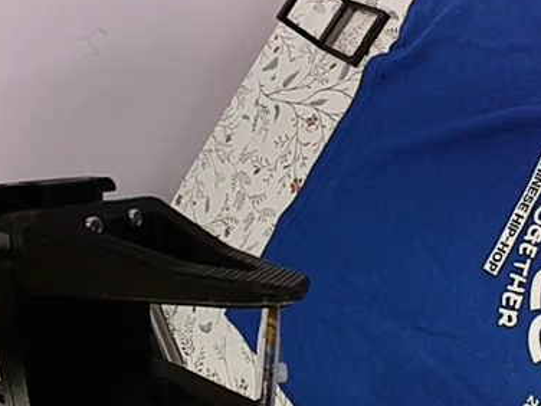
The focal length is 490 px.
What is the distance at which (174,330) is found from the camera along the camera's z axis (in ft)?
1.954

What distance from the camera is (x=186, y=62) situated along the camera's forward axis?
27.17 inches

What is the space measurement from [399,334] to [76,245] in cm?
28.8

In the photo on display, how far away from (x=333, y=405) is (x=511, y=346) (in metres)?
0.154

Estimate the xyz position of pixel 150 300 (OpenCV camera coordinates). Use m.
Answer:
(-0.031, 0.025, 0.122)

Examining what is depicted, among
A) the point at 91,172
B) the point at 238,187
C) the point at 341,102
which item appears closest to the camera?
the point at 341,102

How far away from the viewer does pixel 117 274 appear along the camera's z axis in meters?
0.122

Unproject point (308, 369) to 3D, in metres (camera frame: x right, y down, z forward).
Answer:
(0.034, 0.143, 0.407)

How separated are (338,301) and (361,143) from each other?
0.150 meters

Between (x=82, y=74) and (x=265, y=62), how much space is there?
0.255 meters

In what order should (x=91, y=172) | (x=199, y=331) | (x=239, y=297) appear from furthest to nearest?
(x=91, y=172)
(x=199, y=331)
(x=239, y=297)

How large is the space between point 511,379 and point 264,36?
1.971 feet

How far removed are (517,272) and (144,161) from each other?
1.878 ft

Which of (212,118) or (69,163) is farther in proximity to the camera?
(212,118)

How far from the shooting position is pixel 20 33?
56.8 centimetres

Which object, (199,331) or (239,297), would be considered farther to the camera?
(199,331)

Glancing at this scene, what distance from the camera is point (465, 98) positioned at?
37.7cm

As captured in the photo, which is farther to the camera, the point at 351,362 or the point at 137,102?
the point at 137,102

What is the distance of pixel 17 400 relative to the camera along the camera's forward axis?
13.0 centimetres

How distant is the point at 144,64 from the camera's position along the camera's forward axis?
0.665 m

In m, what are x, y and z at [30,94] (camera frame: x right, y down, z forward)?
(-0.329, -0.150, 0.610)

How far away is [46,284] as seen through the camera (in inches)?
4.86

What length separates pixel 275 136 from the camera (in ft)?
1.882
